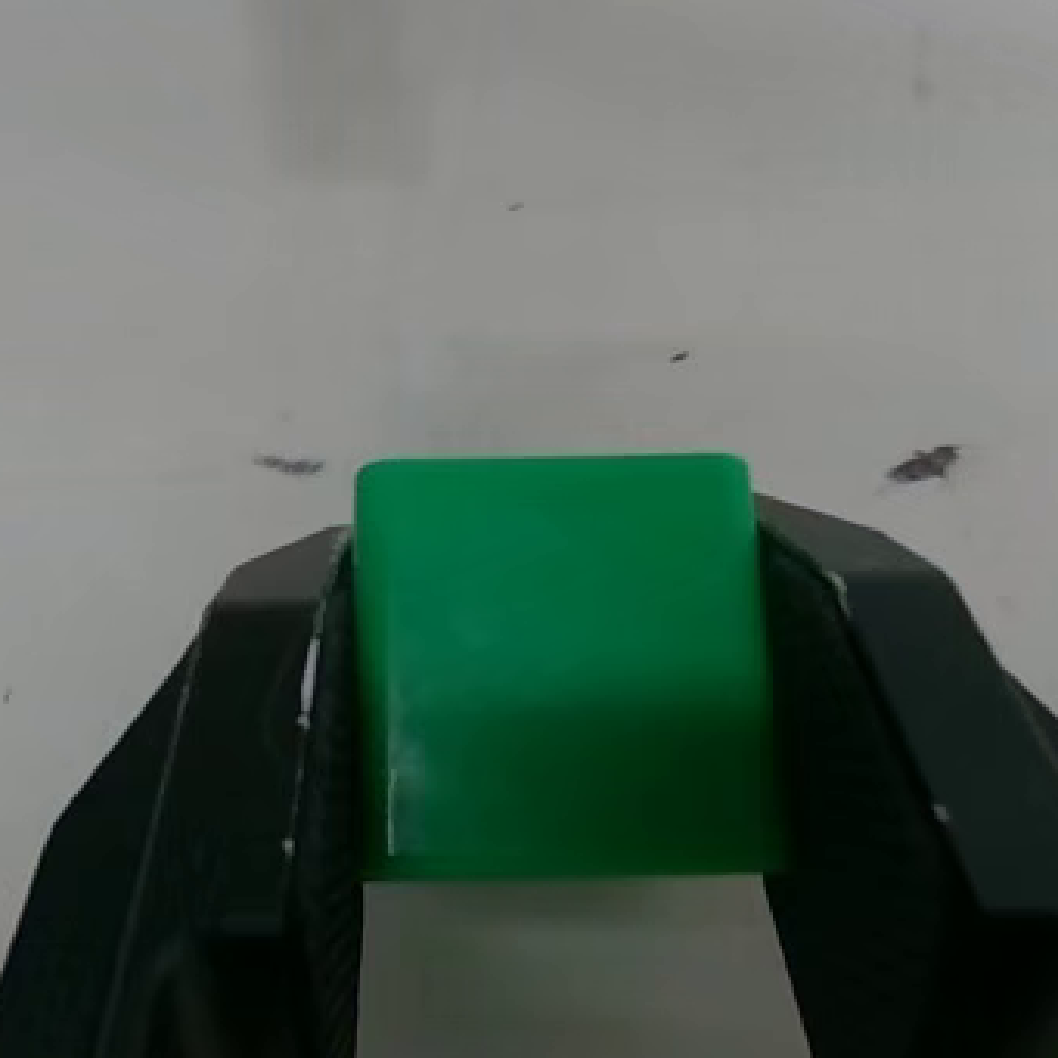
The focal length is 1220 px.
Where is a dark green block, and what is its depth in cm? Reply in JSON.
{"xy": [560, 609], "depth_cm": 8.0}
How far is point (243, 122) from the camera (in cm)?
13.1
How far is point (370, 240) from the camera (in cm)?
12.5
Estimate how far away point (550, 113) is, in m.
0.131
